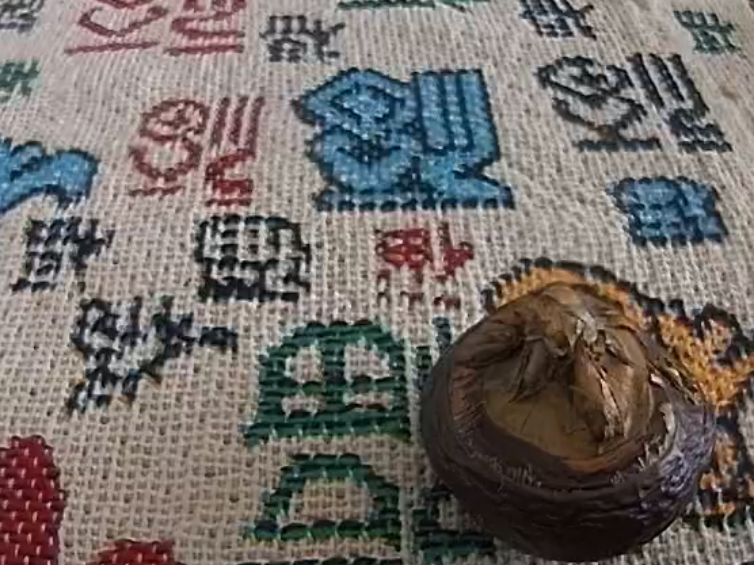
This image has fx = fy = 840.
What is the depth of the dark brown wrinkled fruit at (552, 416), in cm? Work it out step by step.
Actual span ≈ 3.7 cm
Edges: (487, 315), (637, 547)
Span in the image = √((637 - 487)² + (547 - 315)²) = 276 px
Depth = focal length × actual span / span in the image = 840 × 3.7 / 276 = 11.3 cm
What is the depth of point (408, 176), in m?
0.169
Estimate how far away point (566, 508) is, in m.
0.099
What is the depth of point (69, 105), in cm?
18.9
